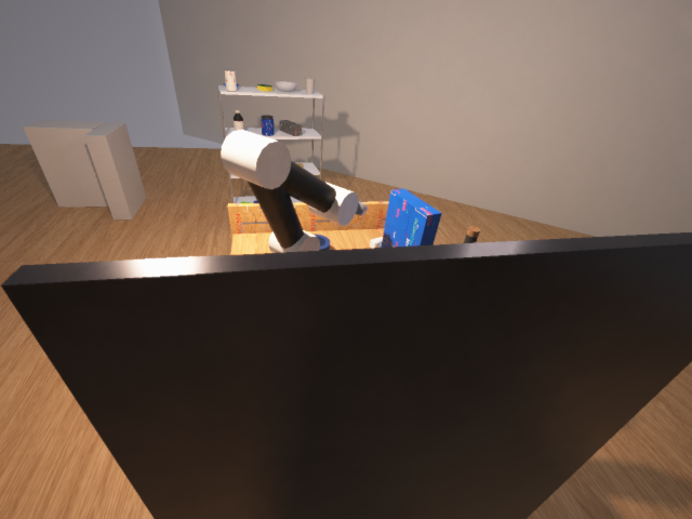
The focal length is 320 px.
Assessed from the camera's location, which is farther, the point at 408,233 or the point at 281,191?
the point at 408,233

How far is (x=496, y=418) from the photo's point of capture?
432mm

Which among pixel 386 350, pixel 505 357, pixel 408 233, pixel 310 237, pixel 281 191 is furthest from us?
pixel 408 233

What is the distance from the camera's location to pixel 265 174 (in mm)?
665

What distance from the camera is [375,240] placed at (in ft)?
4.23

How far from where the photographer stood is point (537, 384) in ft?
1.32

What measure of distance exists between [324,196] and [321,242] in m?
0.42

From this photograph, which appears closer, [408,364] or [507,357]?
[408,364]

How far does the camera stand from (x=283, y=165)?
69.8 centimetres

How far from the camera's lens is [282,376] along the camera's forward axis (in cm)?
28.3

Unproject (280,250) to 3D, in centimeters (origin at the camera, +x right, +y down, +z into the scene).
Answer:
(-18.3, -2.6, 90.0)

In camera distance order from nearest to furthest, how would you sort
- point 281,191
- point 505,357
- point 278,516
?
point 505,357
point 278,516
point 281,191

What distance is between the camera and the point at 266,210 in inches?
30.42

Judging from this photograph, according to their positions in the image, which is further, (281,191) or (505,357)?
(281,191)

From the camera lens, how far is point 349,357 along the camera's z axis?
289 millimetres

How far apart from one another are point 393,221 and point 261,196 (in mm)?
516

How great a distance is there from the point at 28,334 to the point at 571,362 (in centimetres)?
248.4

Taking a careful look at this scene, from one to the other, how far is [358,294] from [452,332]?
113mm

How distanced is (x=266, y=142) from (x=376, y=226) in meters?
0.88

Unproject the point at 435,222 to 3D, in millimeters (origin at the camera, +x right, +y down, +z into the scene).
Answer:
(270, -113, 977)

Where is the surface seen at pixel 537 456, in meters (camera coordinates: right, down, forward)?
(0.331, 0.341, 0.557)

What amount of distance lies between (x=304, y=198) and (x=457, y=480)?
0.66m

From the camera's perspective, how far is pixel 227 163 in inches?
27.08
